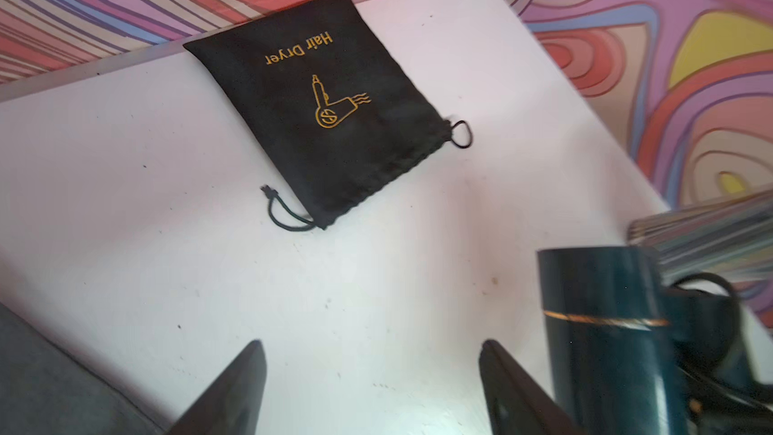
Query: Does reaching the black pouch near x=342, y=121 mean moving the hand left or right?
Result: Left.
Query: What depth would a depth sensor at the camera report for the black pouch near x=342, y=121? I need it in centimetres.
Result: 34.4 cm.
